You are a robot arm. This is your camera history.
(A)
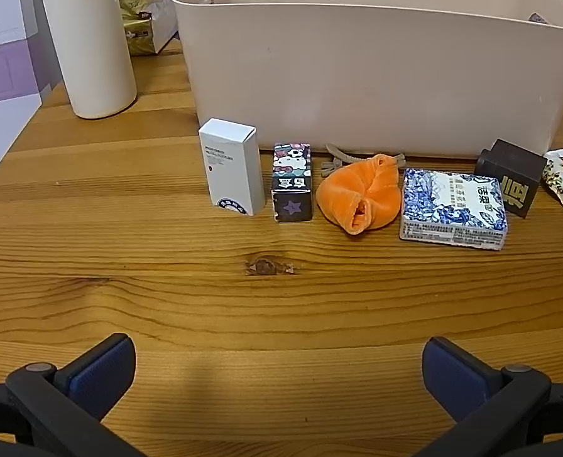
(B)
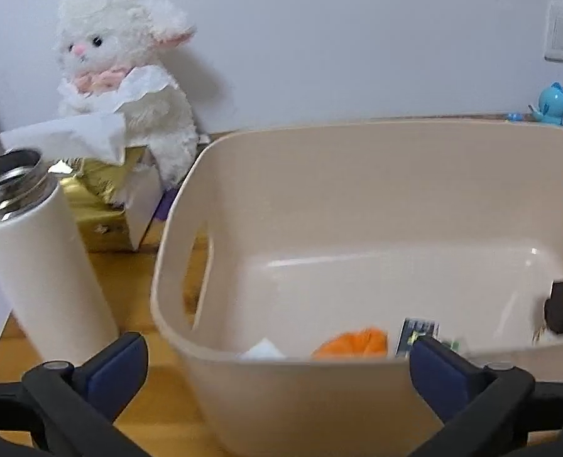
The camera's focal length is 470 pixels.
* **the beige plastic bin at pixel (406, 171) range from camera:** 13.8 inches
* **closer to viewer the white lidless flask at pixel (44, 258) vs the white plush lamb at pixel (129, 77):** the white lidless flask
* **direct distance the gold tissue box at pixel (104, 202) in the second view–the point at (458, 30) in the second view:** 19.4 inches
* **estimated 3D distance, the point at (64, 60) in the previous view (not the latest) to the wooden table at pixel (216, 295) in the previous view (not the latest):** 10.4 inches
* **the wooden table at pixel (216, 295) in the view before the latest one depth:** 10.1 inches
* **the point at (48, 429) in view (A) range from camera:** 2.7 inches
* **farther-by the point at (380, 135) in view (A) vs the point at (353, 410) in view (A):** 4.4 inches
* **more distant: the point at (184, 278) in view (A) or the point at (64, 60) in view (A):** the point at (64, 60) in view (A)
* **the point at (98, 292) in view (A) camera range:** 10.2 inches
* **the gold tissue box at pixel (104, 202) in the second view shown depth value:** 16.0 inches
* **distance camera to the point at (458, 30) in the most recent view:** 22.1 inches
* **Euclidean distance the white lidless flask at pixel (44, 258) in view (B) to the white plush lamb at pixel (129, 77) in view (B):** 10.2 inches
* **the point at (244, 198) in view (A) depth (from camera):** 11.4 inches
